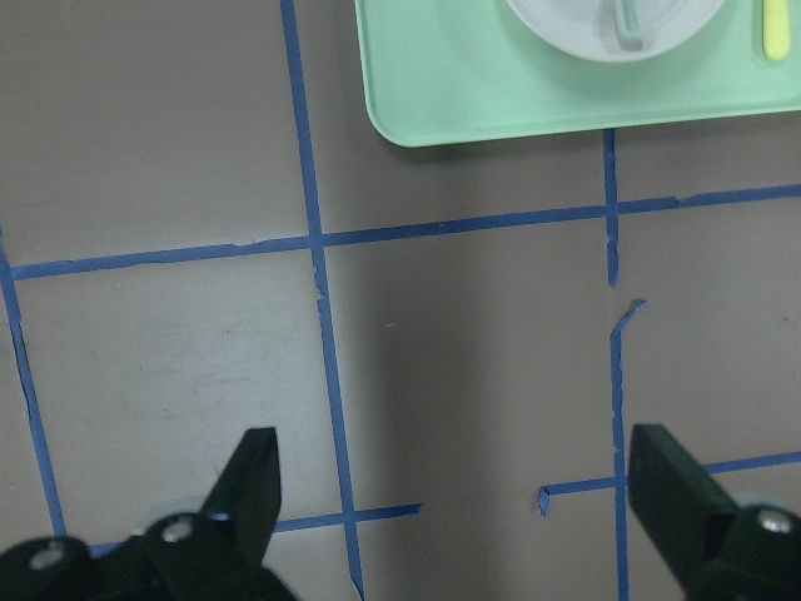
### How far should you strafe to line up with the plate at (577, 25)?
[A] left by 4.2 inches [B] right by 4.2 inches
B

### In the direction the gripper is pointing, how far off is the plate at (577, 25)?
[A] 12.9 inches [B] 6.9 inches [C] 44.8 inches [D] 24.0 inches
A

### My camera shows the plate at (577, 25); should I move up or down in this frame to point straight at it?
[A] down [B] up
B

